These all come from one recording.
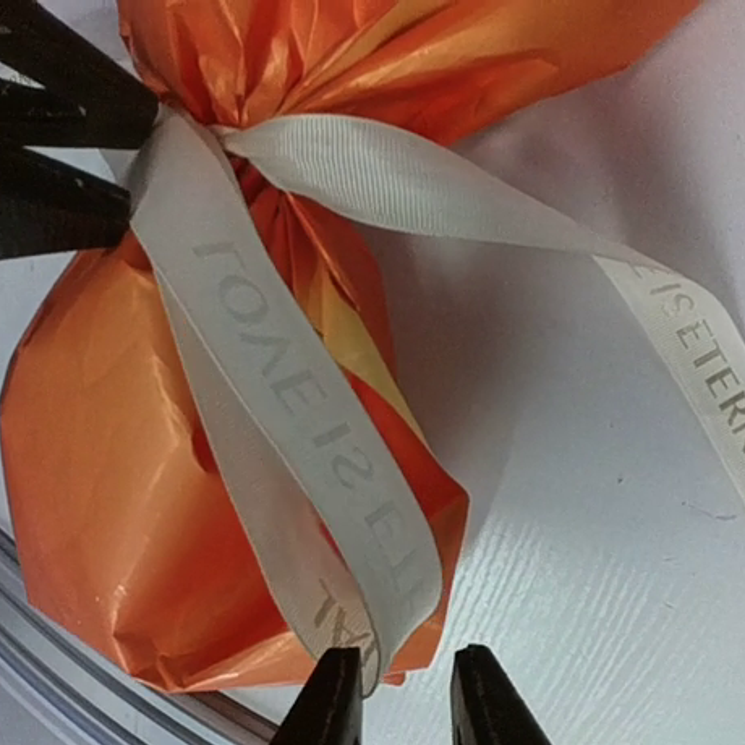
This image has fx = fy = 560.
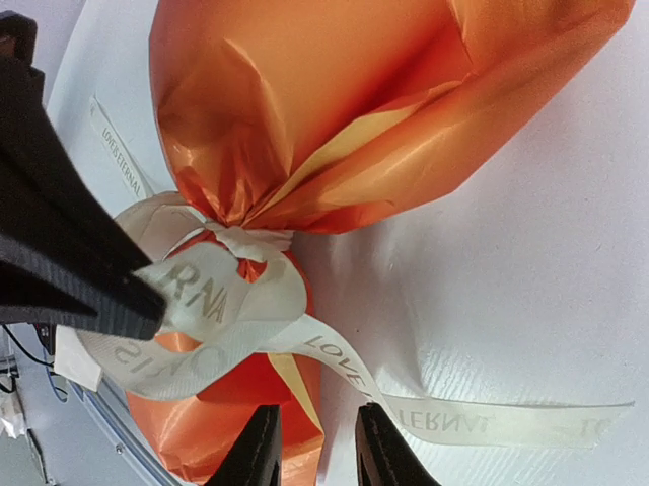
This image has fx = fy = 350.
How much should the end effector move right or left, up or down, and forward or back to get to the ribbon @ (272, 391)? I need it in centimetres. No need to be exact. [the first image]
Left 2 cm, up 5 cm, forward 2 cm
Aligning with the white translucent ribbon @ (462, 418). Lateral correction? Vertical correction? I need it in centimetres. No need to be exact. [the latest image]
Right 7 cm, down 6 cm
